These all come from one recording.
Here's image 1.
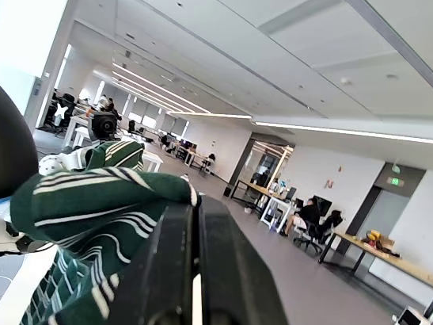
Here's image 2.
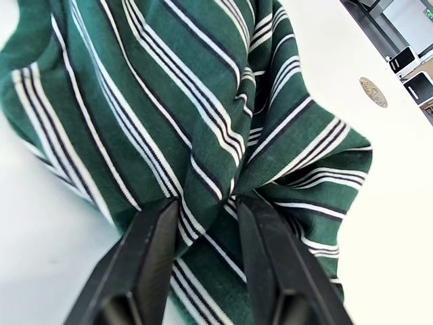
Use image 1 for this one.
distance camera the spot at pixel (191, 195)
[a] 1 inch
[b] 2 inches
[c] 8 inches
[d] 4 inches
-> [d]
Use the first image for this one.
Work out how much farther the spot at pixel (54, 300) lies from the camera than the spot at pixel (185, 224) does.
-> 3 inches
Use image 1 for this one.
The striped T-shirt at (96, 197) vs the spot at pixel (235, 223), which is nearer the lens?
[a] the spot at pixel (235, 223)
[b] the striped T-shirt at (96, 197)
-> [a]
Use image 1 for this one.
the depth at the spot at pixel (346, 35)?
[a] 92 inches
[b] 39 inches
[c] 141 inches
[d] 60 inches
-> [a]
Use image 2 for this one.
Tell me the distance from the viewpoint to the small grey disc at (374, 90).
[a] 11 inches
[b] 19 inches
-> [a]
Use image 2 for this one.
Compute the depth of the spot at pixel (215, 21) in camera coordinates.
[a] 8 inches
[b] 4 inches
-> [b]
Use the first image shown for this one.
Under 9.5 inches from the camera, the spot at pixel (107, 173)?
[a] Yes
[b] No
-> [a]
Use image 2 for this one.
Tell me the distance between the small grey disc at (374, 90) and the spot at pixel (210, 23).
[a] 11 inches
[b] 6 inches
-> [a]
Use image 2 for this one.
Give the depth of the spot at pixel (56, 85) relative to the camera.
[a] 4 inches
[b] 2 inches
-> [a]
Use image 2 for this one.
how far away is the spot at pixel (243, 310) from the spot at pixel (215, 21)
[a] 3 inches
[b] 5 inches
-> [b]
